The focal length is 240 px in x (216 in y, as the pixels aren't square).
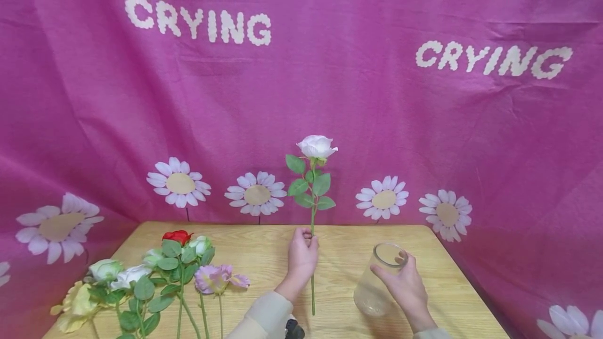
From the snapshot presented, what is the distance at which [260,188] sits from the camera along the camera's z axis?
712 mm

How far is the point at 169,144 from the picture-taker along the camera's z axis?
2.038 ft

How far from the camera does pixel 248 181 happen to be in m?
0.692

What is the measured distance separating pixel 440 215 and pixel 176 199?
0.831m

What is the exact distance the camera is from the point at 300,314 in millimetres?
552

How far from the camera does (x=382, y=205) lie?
2.472 feet

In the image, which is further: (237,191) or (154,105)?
(237,191)

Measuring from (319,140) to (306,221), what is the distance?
40.0 centimetres

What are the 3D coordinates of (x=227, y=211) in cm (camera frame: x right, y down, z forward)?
(-22.3, 14.7, 75.3)

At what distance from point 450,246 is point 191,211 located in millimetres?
818

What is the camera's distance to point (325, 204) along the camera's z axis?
0.534 meters

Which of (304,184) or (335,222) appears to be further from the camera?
(335,222)

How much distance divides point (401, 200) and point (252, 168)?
1.588 ft

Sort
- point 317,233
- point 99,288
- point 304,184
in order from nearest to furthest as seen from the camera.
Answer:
point 304,184 → point 99,288 → point 317,233

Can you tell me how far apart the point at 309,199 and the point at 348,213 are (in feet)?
1.051

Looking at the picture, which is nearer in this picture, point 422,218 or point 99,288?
point 99,288

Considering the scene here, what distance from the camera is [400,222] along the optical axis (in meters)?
0.815

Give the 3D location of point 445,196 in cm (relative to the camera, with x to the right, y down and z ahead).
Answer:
(45.1, 9.2, 72.0)

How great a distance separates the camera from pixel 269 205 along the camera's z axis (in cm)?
75.7

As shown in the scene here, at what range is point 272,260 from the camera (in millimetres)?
672

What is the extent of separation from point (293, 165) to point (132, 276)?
482 mm

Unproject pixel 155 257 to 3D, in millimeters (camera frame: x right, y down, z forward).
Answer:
(-374, 256, 621)

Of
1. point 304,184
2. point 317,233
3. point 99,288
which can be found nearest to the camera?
point 304,184
